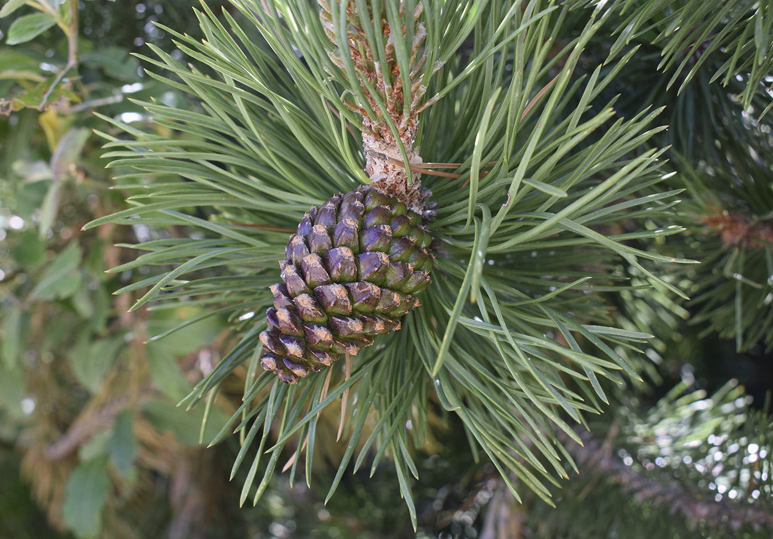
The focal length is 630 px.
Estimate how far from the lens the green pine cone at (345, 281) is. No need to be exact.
About 0.15 metres from the camera.

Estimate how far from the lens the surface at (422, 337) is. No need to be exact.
About 0.17 metres from the camera.

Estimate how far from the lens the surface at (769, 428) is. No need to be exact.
About 0.22 metres from the camera.

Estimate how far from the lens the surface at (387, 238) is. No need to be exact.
About 0.16 metres from the camera.

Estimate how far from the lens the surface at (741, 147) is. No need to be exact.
About 0.20 metres from the camera.

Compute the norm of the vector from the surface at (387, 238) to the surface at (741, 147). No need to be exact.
Straight line: 0.12 metres.

